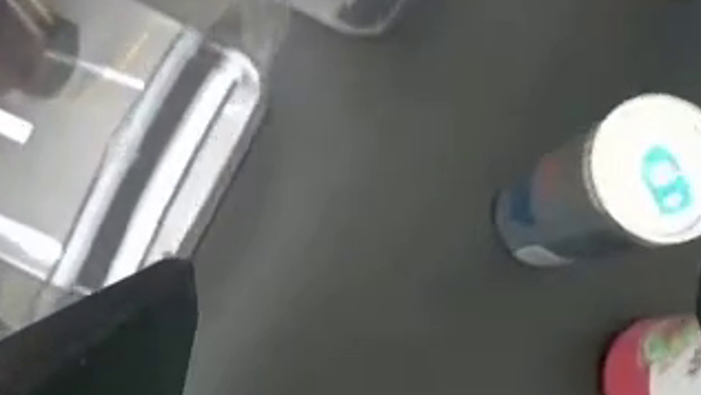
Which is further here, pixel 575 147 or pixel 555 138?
pixel 555 138

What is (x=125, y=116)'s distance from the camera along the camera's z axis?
0.367 meters

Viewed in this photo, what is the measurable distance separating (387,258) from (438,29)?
12.7cm

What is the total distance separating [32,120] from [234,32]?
0.362 ft

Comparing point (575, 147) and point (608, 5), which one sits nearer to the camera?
point (575, 147)

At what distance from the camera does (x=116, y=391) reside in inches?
3.34

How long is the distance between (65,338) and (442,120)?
1.028 feet

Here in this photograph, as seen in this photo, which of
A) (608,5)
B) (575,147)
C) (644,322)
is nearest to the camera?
(575,147)

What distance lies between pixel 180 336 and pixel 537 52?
32.7 cm

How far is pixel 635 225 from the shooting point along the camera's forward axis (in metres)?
0.241

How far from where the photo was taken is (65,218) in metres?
0.357

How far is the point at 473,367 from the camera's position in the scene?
35.9cm

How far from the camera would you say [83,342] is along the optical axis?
0.079 meters

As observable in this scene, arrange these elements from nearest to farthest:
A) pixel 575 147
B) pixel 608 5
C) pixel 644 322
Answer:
pixel 575 147
pixel 644 322
pixel 608 5

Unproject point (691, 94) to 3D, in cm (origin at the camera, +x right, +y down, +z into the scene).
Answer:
(19.0, -5.8, 39.1)

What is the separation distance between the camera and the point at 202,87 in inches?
14.66

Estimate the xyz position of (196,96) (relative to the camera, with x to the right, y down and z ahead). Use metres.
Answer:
(-0.079, -0.052, 0.371)

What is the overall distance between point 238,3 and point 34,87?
11.2 cm

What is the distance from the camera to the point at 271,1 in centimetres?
38.3

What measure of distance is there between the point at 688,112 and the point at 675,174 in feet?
0.077

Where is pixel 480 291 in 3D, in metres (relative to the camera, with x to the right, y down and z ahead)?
(0.066, 0.048, 0.365)

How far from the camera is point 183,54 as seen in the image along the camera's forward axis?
37.4 centimetres

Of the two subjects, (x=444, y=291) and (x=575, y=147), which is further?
(x=444, y=291)
